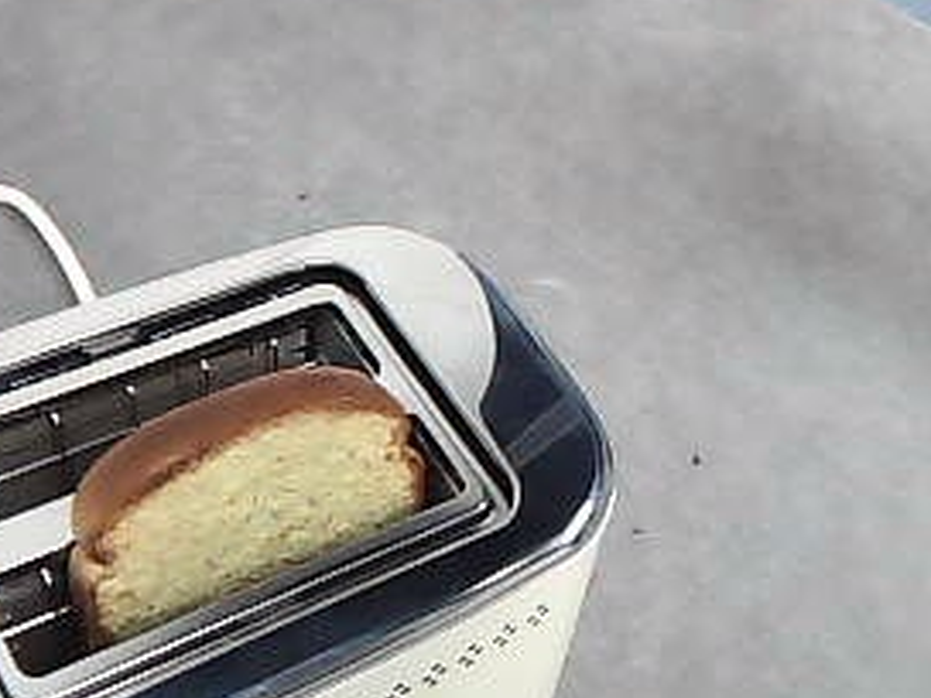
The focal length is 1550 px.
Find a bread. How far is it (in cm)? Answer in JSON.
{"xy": [285, 463], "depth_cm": 42.9}
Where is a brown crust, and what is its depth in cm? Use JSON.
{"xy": [196, 429], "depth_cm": 41.8}
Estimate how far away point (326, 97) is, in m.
0.83
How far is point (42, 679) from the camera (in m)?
0.41
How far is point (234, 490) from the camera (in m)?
0.42
